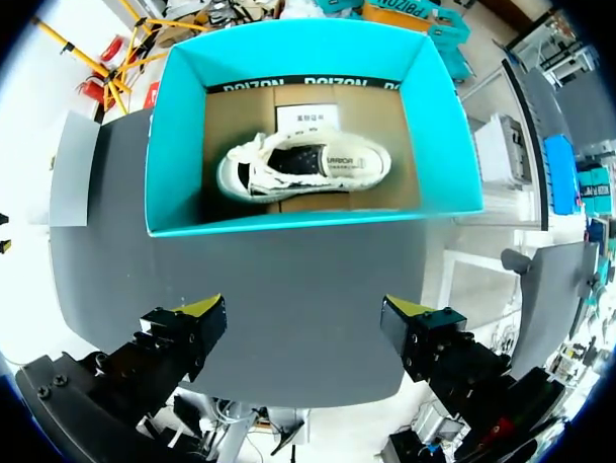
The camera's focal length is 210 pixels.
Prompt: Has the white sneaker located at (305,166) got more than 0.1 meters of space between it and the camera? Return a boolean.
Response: true

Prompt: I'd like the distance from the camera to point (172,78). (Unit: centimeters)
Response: 20.1 centimeters

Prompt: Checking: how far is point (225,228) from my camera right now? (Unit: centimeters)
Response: 19.0 centimeters

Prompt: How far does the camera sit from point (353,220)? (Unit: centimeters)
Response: 19.2 centimeters

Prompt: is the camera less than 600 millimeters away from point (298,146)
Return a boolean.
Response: true

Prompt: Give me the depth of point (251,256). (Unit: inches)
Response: 13.7 inches

